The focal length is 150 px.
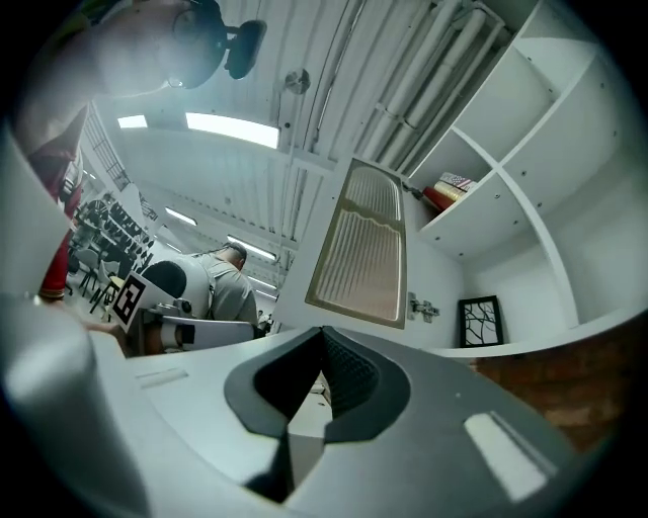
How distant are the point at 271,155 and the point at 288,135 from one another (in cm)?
28.1

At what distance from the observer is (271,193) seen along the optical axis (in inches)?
85.83

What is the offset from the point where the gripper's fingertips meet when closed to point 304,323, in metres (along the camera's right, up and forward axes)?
(-0.027, -0.061, 0.138)

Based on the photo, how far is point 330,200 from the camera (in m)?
0.382

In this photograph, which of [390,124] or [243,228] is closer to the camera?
[390,124]

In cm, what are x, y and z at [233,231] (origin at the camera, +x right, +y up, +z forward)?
(-206.1, 56.0, 315.7)

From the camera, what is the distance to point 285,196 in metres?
2.164

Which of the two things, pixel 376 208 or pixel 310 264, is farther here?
pixel 376 208

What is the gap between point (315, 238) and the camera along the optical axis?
322 mm

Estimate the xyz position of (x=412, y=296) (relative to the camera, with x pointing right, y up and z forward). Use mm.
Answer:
(202, -94, 316)

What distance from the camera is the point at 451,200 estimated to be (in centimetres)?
37.4

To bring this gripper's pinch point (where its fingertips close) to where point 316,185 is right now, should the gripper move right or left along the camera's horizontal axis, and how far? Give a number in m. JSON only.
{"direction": "left", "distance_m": 0.095}

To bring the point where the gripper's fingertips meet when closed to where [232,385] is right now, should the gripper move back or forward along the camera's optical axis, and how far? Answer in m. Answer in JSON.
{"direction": "back", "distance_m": 0.071}

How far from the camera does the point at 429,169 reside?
48.0 cm

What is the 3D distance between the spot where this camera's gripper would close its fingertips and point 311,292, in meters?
0.165

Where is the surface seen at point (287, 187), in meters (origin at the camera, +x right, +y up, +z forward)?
(-0.521, 0.957, 2.012)

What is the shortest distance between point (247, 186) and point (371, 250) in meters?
2.492

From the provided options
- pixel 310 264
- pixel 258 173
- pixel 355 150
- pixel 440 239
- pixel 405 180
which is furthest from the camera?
pixel 258 173

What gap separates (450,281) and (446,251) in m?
0.102

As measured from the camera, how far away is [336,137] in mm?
1295

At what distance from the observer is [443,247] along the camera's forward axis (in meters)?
0.406

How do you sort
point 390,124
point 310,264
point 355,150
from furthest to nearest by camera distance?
1. point 355,150
2. point 390,124
3. point 310,264

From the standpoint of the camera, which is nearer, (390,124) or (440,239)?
(440,239)

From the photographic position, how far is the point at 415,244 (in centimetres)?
39.3

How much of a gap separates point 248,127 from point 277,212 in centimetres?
155.0

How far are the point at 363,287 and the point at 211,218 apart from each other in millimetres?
3779

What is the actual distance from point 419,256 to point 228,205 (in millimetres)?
3322
